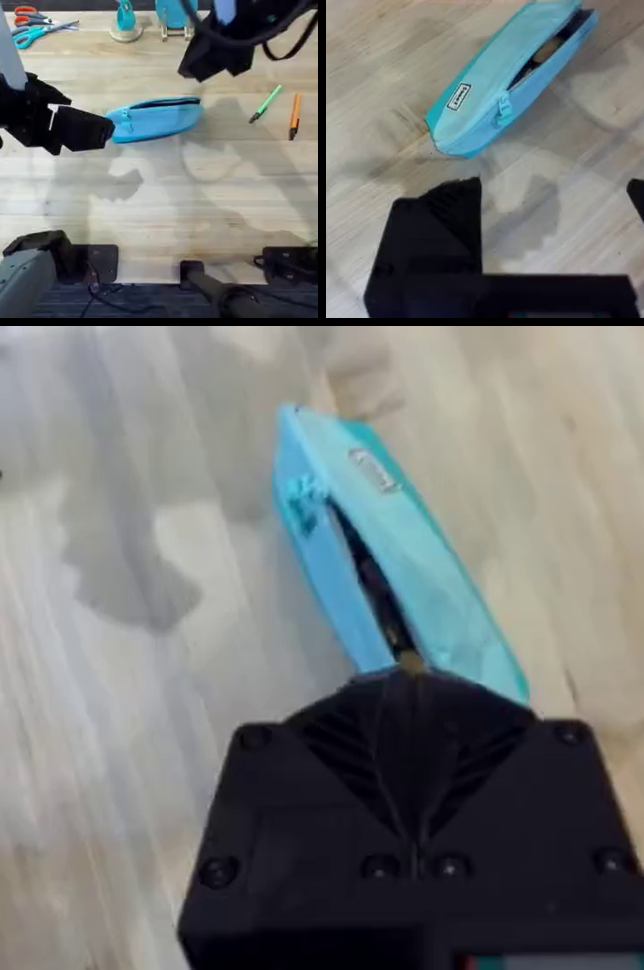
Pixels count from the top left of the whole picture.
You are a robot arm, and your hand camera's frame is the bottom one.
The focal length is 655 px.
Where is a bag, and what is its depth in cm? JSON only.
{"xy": [419, 576], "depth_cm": 35.1}
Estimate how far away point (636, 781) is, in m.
0.414
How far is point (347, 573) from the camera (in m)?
0.343
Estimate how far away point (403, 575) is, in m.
0.343
